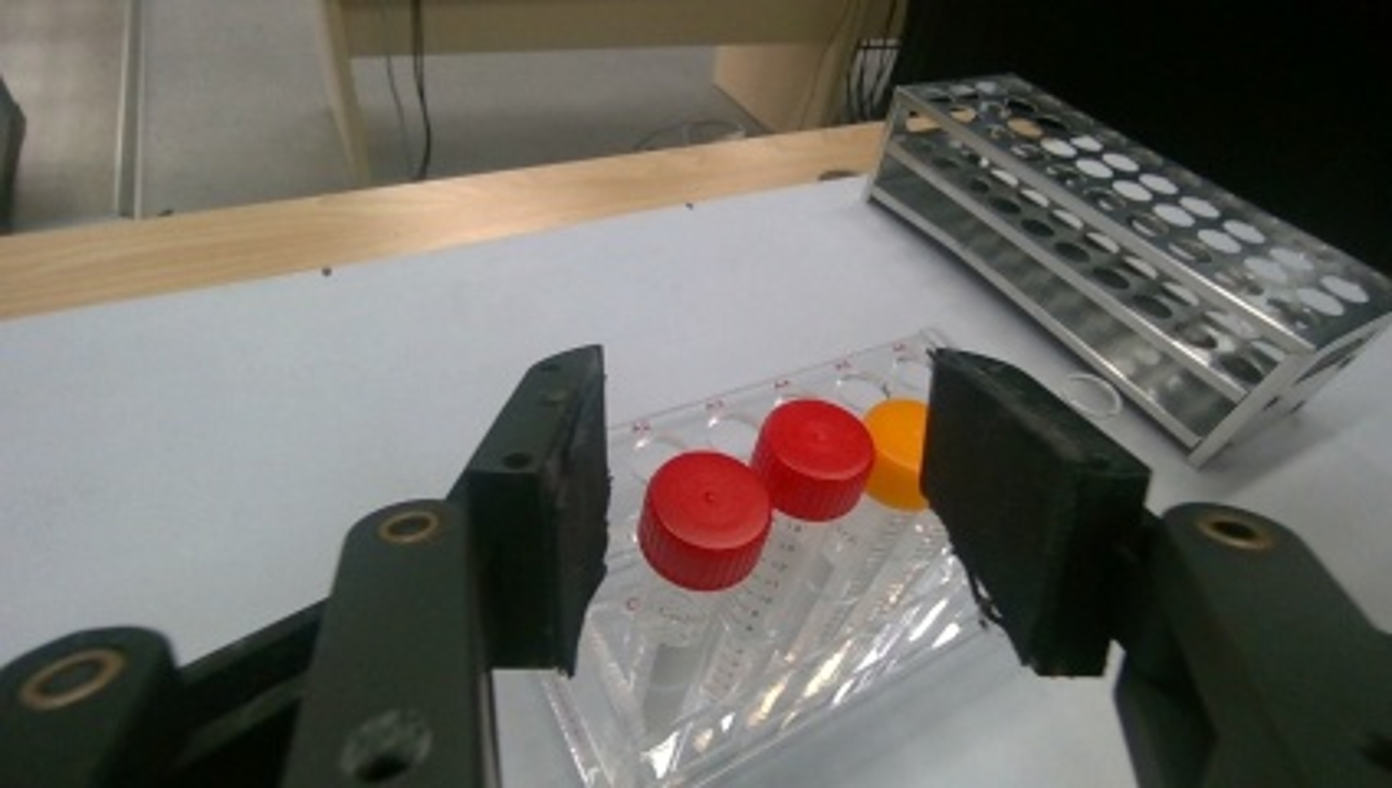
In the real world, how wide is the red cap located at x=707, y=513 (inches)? about 0.8 in
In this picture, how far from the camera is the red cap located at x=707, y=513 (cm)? about 11.2 cm
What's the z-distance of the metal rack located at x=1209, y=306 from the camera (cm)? about 30.5 cm
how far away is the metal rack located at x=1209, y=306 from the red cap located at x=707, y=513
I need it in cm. about 29.9 cm
